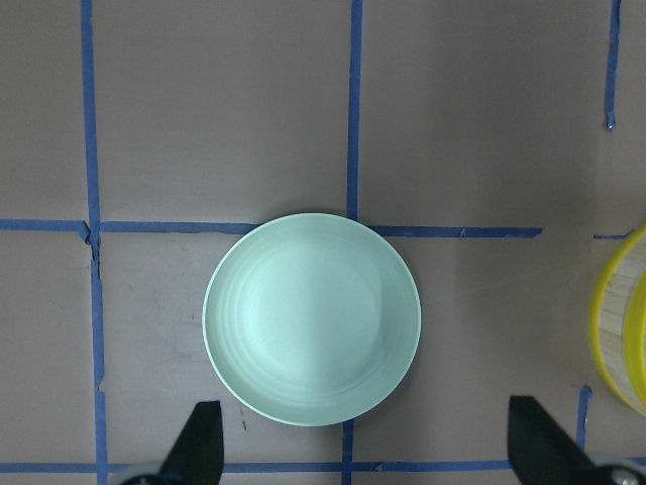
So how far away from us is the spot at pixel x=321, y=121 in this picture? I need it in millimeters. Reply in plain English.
From the look of it, the spot at pixel x=321, y=121 is 437 millimeters from the camera.
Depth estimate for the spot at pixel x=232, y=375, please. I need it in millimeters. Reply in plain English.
The camera is separated from the spot at pixel x=232, y=375 by 437 millimeters.
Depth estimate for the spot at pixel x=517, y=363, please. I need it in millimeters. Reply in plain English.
The distance from the camera to the spot at pixel x=517, y=363 comes out to 470 millimeters.
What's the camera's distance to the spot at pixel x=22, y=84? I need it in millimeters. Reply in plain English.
The spot at pixel x=22, y=84 is at a depth of 420 millimeters.
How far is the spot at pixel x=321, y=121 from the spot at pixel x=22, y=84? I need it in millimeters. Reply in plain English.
Measured in 3D, the distance from the spot at pixel x=321, y=121 to the spot at pixel x=22, y=84 is 272 millimeters.
